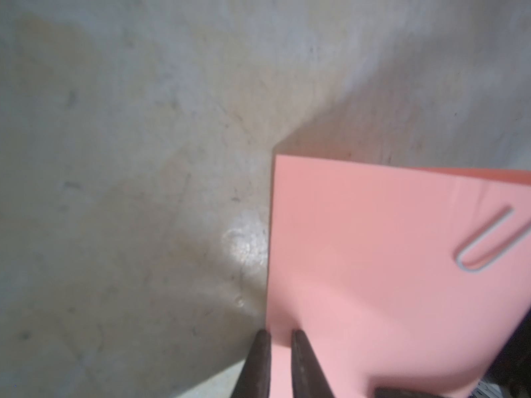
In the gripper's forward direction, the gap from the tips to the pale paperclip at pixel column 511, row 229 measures 0.8 cm.
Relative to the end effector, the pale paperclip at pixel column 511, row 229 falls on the right.
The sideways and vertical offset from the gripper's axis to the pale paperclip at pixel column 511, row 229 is 8.7 cm to the right and 4.6 cm up.
